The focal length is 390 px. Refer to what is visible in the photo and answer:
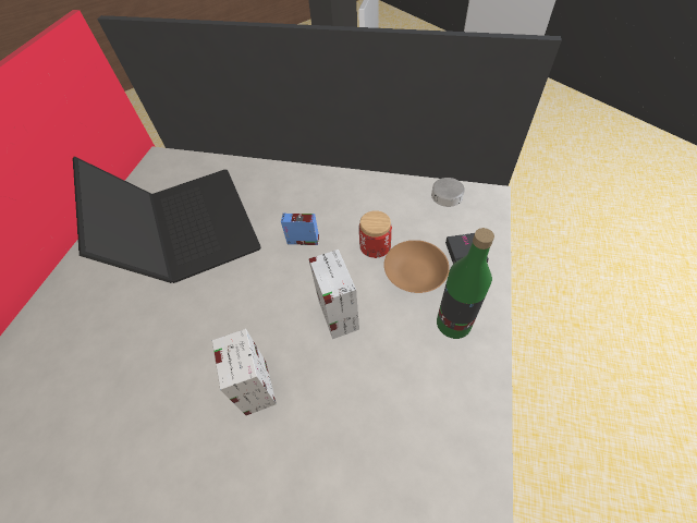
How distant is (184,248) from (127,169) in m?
0.410

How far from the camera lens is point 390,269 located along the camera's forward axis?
0.934 metres

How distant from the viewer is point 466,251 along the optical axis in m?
0.941

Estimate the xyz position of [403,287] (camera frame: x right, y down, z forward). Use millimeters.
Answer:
(127, 59, 906)

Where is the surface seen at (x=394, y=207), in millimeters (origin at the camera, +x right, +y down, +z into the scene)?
(127, -148, 1074)

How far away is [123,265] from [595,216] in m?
2.069

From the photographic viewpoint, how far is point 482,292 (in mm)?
693

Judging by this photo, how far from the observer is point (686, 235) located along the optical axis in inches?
73.48

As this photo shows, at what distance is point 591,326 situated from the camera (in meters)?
1.626

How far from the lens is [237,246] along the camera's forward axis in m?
1.009

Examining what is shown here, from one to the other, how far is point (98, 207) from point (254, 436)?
25.12 inches

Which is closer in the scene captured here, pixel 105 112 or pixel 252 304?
pixel 252 304

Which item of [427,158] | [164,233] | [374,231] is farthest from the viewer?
[427,158]

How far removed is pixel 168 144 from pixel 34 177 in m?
0.505

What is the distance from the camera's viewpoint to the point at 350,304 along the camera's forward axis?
76.4 cm

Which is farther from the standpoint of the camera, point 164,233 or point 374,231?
point 164,233

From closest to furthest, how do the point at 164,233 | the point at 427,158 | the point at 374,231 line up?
the point at 374,231 → the point at 164,233 → the point at 427,158

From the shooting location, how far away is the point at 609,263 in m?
1.802

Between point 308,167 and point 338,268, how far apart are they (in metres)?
0.536

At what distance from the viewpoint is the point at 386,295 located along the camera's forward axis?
91.2 cm

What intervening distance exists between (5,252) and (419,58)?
3.476 ft

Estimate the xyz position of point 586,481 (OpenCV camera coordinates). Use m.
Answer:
(0.793, 0.731, 1.307)
